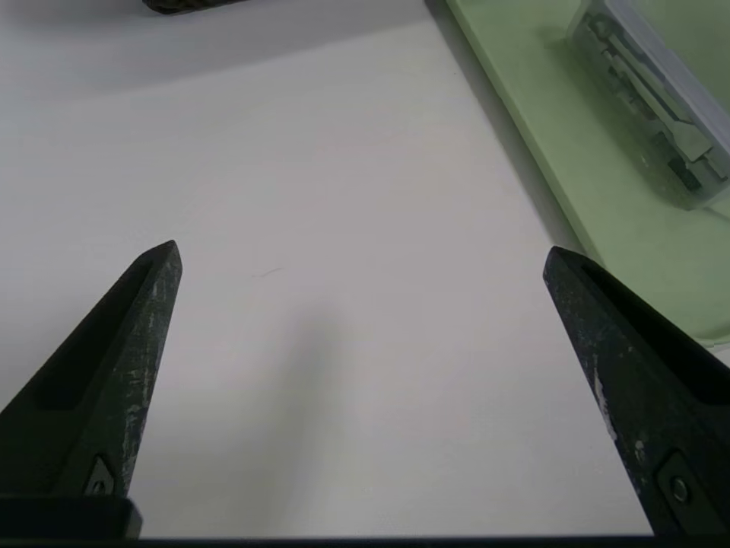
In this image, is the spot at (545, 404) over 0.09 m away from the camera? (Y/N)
Y

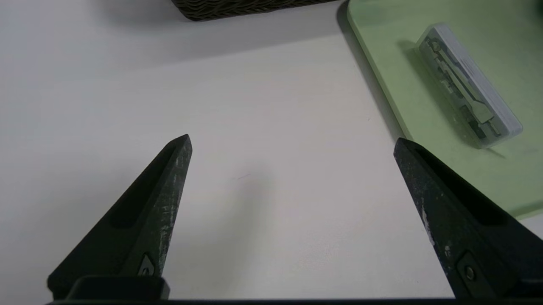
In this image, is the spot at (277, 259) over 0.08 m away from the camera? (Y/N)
Y

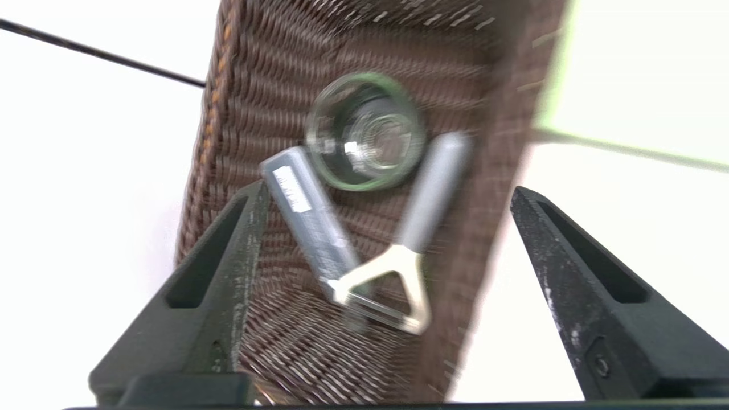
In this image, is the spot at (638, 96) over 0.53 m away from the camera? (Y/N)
N

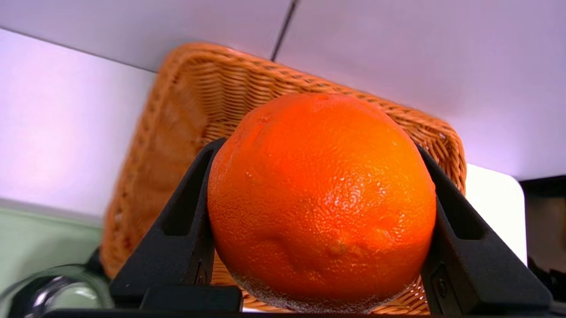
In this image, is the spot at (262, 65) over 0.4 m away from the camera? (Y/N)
N

